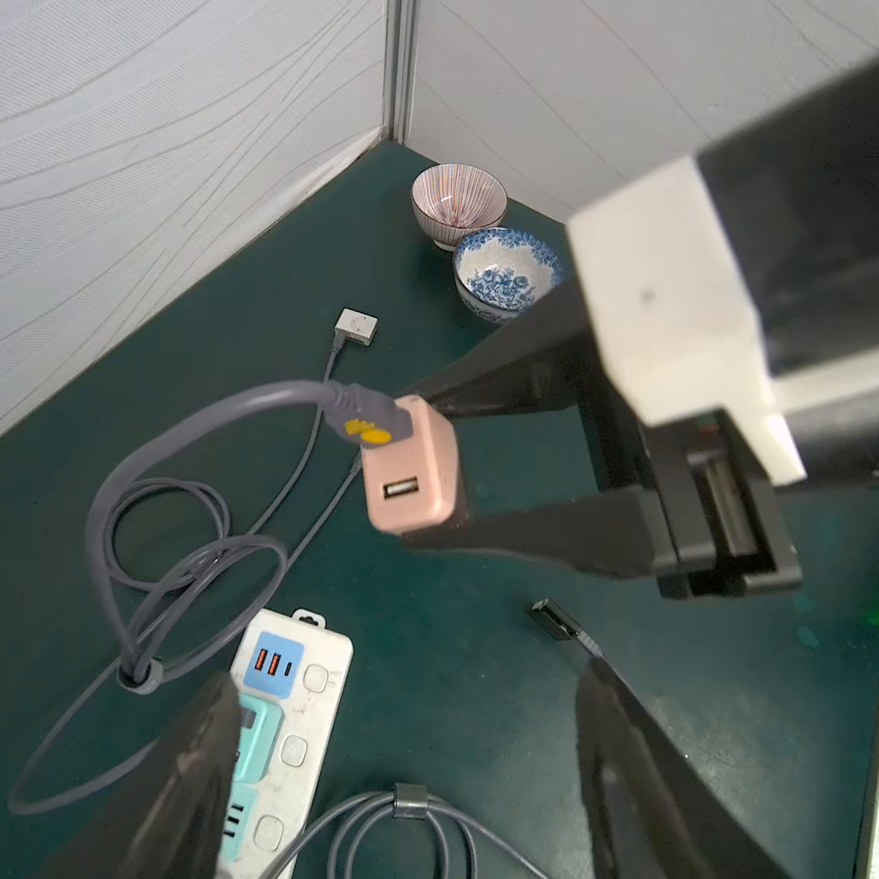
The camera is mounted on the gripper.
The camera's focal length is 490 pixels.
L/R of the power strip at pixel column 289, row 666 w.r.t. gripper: left
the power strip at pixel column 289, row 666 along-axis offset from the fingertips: 7.0in
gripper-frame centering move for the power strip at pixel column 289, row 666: 2.7in left, 8.4in down
